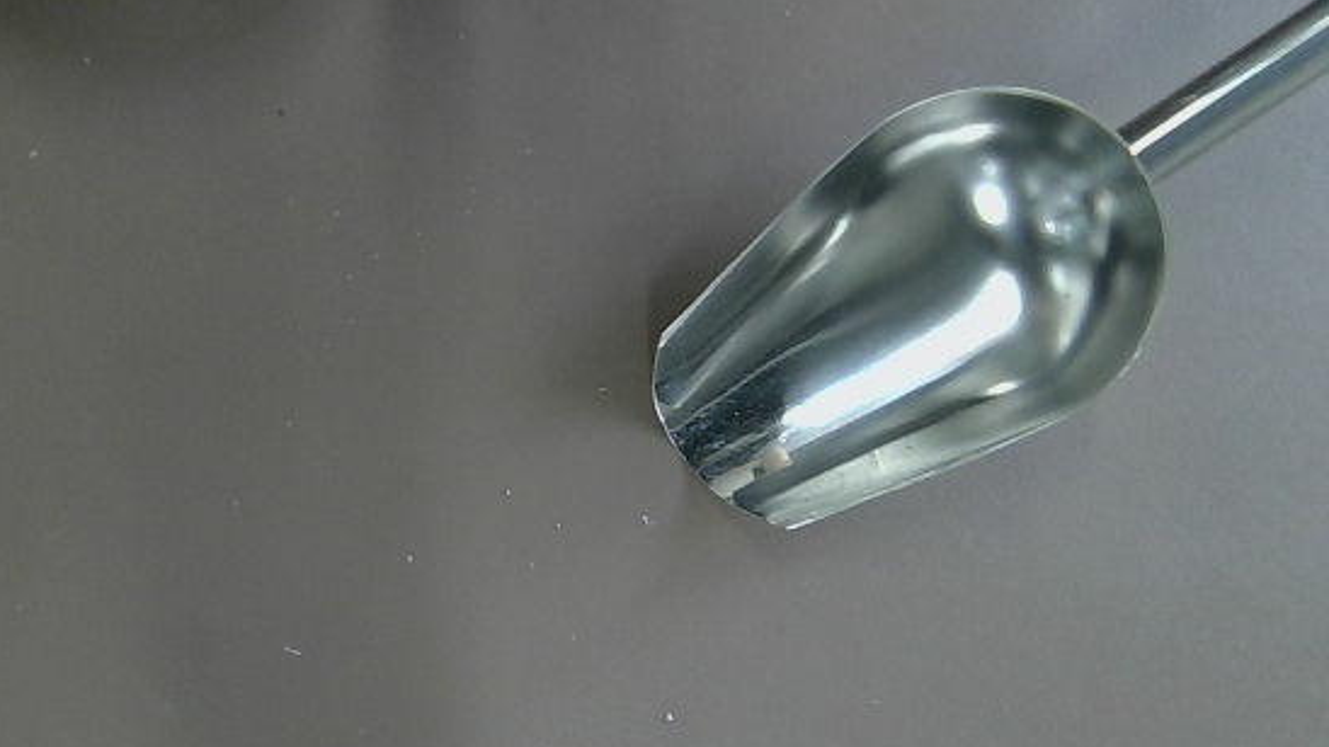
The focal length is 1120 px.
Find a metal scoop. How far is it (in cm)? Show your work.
Position in the image: (959, 284)
Edges: (945, 94), (1078, 404)
Size in pixels = √((1078 − 945)² + (404 − 94)²) = 337 px
Real size ≈ 9.6 cm
Depth = focal length × real size ÷ size in pixels = 1120 × 9.6 ÷ 337 = 31.9 cm
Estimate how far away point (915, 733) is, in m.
0.354
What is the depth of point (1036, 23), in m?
0.348
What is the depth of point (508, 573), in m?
0.353
